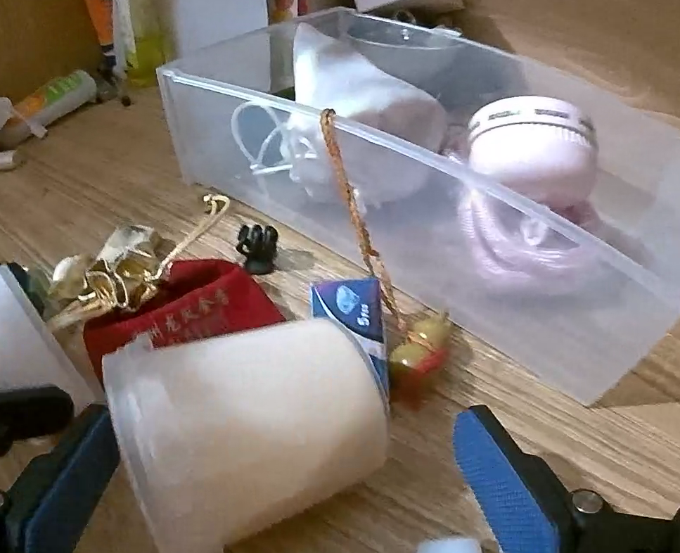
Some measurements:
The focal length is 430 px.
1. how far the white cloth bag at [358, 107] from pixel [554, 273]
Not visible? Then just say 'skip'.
11.5 cm
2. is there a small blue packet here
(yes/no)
yes
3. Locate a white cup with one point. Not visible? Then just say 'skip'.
[245, 435]
